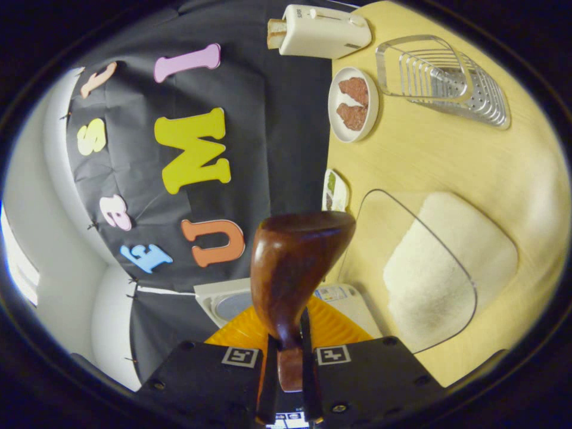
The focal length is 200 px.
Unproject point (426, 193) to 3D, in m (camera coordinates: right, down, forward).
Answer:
(0.202, -0.036, 0.222)

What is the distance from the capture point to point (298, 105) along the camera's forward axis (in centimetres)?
62.8

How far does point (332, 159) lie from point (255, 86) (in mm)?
435

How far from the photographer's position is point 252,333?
0.085m

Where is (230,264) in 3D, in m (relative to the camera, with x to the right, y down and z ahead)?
(-0.296, 0.303, 0.973)

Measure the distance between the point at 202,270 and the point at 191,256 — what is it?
12.1 centimetres

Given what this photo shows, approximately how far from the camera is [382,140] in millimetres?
311

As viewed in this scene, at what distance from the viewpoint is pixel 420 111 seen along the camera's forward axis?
0.189 meters

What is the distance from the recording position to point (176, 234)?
2.825 ft

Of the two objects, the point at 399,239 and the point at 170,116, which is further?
the point at 170,116

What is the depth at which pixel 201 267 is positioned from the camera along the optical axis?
3.168 ft

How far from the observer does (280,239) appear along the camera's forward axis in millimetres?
63

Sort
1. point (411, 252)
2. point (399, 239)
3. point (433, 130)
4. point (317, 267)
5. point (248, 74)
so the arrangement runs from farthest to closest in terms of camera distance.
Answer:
point (248, 74) → point (399, 239) → point (411, 252) → point (433, 130) → point (317, 267)

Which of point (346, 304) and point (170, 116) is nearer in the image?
point (346, 304)

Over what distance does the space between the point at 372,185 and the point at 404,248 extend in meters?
0.175

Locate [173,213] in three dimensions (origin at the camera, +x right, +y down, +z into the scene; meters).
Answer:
(-0.527, -0.011, 0.795)

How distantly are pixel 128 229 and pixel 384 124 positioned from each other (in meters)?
1.220

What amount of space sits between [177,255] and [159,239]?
14.0 cm

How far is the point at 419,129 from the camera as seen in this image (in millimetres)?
206

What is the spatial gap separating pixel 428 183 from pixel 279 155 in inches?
23.93

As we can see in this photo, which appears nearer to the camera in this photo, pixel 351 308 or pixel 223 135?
pixel 351 308

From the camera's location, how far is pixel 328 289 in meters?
0.378

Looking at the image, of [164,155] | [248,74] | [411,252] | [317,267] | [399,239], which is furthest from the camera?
[164,155]
